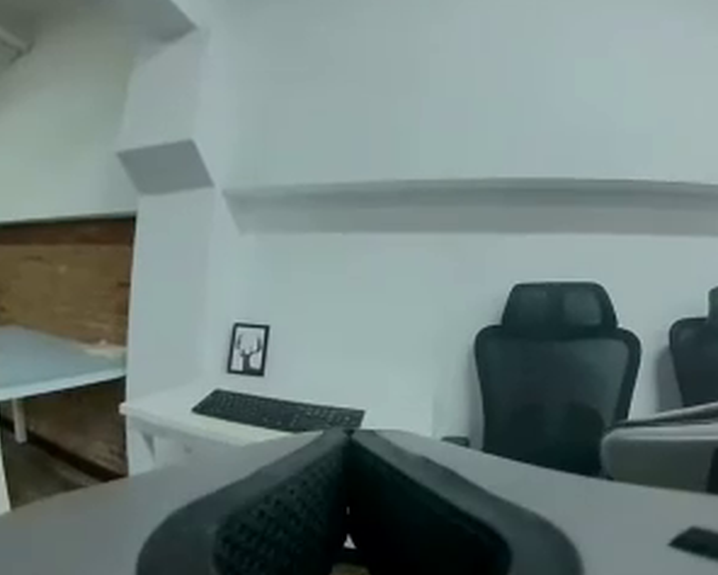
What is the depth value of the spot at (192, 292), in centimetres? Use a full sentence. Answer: The spot at (192, 292) has a depth from the camera of 130.2 cm.
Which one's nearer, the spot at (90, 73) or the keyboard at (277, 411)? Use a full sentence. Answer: Out of the spot at (90, 73) and the keyboard at (277, 411), closest to the camera is the keyboard at (277, 411).
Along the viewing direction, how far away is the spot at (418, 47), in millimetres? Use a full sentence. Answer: The spot at (418, 47) appears at a camera distance of 1156 mm.
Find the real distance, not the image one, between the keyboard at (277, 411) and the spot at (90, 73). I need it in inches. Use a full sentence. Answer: Going straight from the keyboard at (277, 411) to the spot at (90, 73) covers 85.5 in.
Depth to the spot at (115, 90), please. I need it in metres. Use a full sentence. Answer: Along the camera's viewing axis, the spot at (115, 90) is 1.555 m out.
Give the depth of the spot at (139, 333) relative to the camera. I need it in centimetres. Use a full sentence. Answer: Seen from the camera, the spot at (139, 333) lies at a depth of 135.5 cm.
